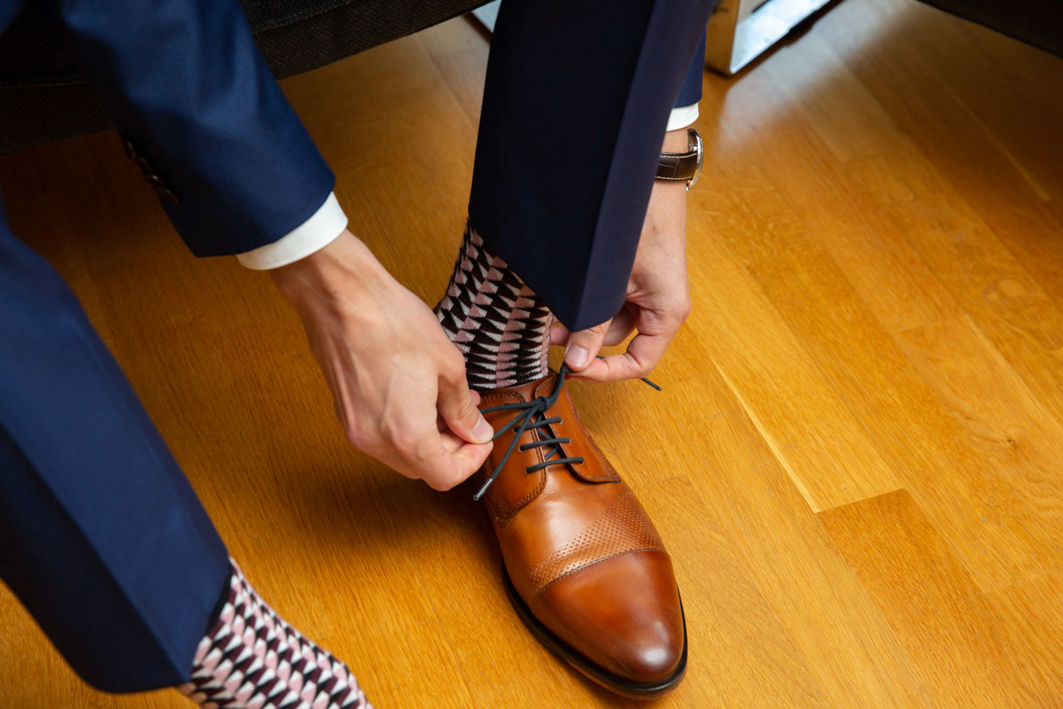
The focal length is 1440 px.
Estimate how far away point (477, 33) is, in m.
1.48
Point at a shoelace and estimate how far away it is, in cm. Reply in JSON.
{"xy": [533, 421], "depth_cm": 102.5}
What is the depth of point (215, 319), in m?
1.19
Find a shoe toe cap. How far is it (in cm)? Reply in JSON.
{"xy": [621, 616], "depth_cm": 95.7}
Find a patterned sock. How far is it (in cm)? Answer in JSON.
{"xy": [493, 320], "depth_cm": 101.5}
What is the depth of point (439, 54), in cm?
144.4
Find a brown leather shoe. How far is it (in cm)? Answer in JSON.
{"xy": [579, 544], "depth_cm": 98.9}
